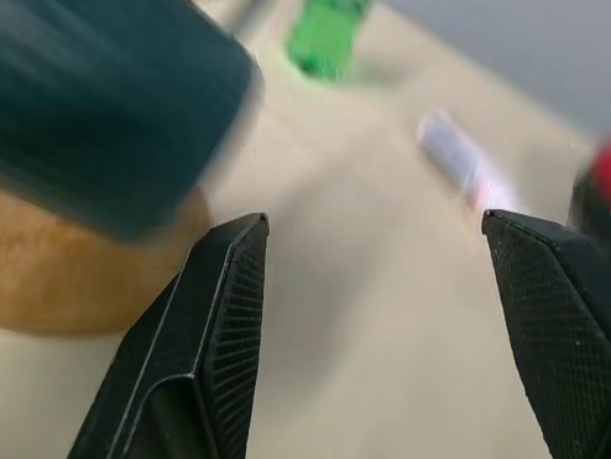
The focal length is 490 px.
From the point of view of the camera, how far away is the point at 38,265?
228 millimetres

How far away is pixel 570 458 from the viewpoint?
0.218ft

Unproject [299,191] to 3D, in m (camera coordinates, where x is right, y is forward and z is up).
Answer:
(-0.004, 0.337, 0.027)

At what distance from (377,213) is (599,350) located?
11.36 inches

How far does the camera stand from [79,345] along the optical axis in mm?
216

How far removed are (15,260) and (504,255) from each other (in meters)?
0.217

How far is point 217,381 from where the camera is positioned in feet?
0.211

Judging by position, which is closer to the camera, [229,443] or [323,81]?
[229,443]

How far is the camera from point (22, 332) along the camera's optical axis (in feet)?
0.694

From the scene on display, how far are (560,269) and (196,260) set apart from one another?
5.5cm

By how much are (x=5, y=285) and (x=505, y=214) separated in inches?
8.28

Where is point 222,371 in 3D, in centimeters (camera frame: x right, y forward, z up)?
(-1.1, 6.6, -1.9)

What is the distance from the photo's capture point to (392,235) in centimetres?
33.3

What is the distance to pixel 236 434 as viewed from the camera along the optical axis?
72mm

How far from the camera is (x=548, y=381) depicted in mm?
73

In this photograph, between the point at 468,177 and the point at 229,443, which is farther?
the point at 468,177

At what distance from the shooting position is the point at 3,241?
233 mm

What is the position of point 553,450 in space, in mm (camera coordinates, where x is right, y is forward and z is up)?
(37, 72, -33)

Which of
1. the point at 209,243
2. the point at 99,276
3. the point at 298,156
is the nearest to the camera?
the point at 209,243

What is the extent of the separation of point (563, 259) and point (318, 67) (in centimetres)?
39.7

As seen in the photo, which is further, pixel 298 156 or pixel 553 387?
pixel 298 156

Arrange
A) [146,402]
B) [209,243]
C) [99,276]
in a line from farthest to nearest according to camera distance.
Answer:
1. [99,276]
2. [209,243]
3. [146,402]

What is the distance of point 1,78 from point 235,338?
0.234ft
